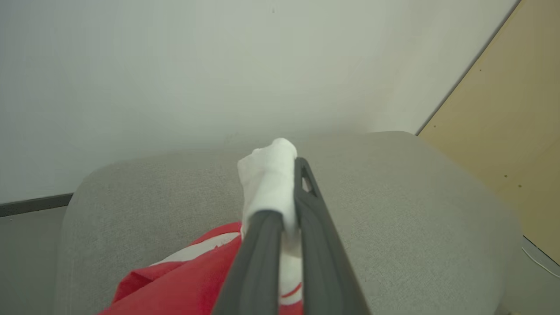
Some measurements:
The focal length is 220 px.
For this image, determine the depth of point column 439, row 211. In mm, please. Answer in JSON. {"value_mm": 495}
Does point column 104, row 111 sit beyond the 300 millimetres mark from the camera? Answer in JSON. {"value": true}
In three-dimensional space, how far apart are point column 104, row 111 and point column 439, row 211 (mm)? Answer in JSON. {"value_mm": 821}
